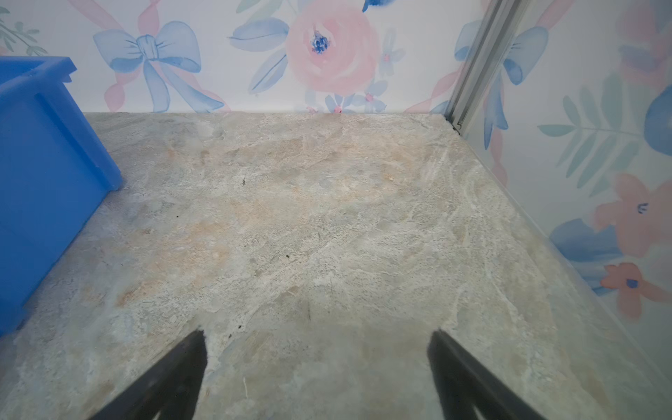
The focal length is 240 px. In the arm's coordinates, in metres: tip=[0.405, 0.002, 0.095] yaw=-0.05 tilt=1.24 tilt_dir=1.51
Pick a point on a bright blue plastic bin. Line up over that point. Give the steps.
Bright blue plastic bin: at (59, 171)
Going straight down, the gripper lands at: (313, 386)
Gap right in the picture: about -0.221 m
Gap up in the picture: about 0.136 m
Picture right, in the arm's axes = (cos(yaw), sin(yaw)) = (cos(-0.05), sin(-0.05)) = (0.999, -0.050)
Picture up, in the arm's axes = (-sin(yaw), cos(yaw)) = (0.050, 0.999)
Move = gap right * picture right + gap up * picture up = -0.221 * (0.999, -0.050) + 0.136 * (0.050, 0.999) = (-0.214, 0.147) m
New position = tip + move = (0.405, 0.002) + (-0.214, 0.147) = (0.191, 0.149) m
Length of the move = sqrt((-0.214)^2 + 0.147^2) = 0.260 m
Lined up before moving (within 0.02 m)? 0.260 >= 0.02, so no
